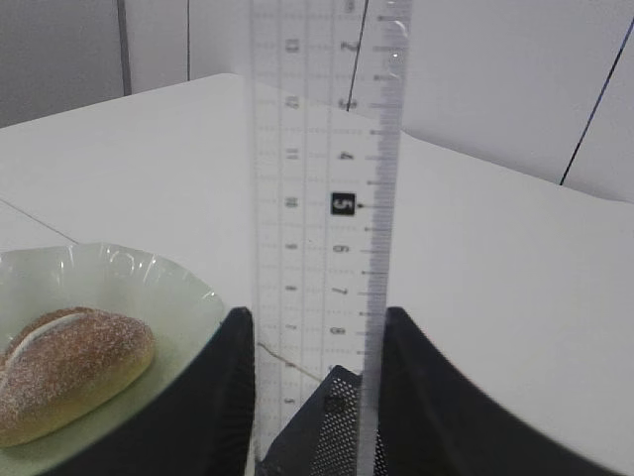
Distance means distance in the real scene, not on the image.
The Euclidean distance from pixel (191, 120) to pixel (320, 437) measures 30.5 in.
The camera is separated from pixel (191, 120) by 32.7 in.
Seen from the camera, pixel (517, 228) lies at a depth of 25.4 in.
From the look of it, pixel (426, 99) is 35.5 in from the camera.
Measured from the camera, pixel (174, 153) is 28.0 in away.
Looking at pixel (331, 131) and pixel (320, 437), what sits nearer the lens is pixel (331, 131).
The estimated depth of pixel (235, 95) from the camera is 38.4 in.
